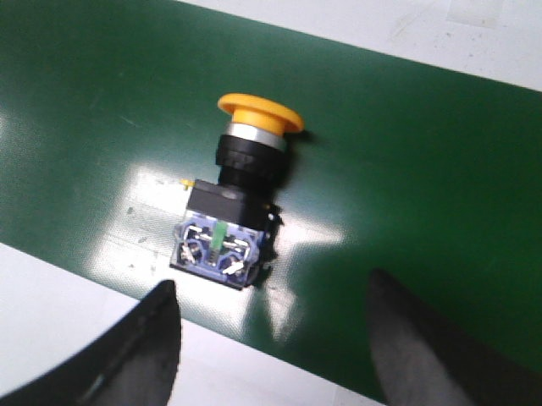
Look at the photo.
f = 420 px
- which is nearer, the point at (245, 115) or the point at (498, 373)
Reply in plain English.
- Going with the point at (498, 373).
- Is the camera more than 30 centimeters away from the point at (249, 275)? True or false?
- false
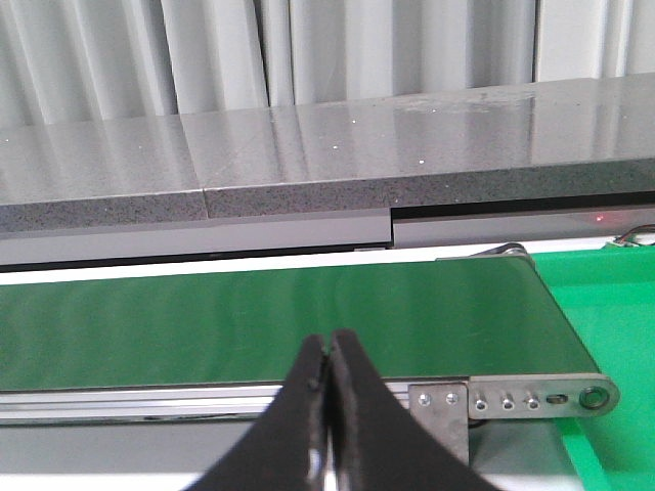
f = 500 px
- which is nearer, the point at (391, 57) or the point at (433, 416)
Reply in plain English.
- Going with the point at (433, 416).
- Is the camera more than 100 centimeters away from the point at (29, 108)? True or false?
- true
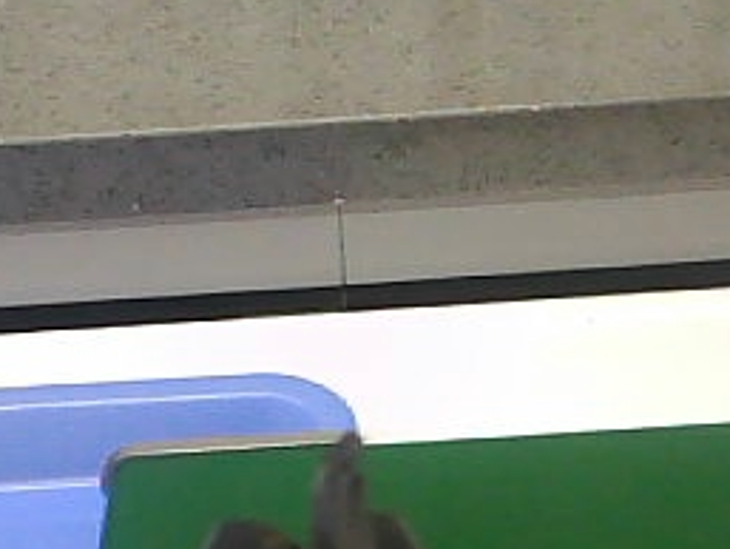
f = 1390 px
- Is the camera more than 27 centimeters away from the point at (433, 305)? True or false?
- true
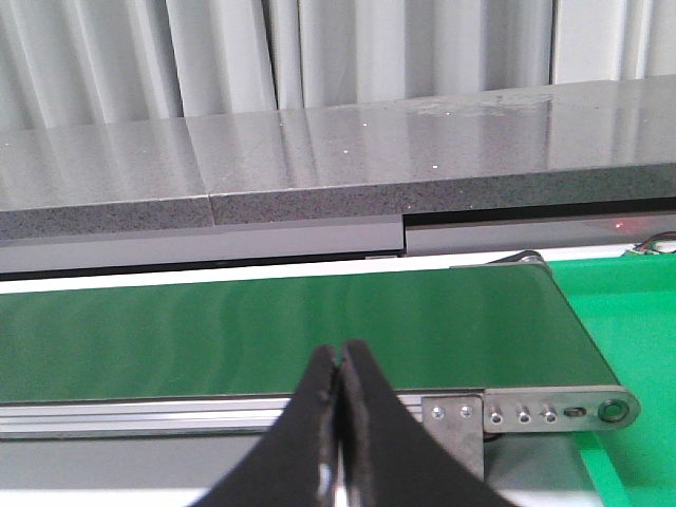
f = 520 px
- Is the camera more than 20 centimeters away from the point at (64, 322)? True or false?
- true
